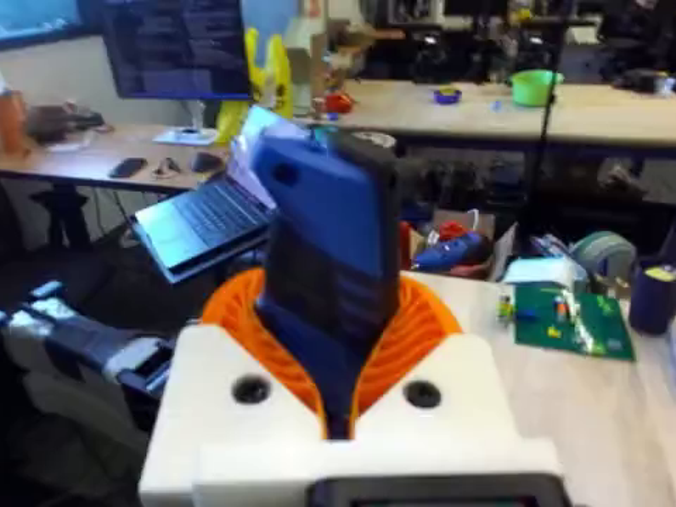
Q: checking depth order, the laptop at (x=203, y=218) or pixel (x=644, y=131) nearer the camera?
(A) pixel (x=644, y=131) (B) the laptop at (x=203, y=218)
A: B
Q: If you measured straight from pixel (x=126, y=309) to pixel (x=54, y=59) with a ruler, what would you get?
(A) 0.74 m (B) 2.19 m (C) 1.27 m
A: C
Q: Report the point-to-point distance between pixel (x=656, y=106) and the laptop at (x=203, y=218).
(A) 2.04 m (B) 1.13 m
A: A
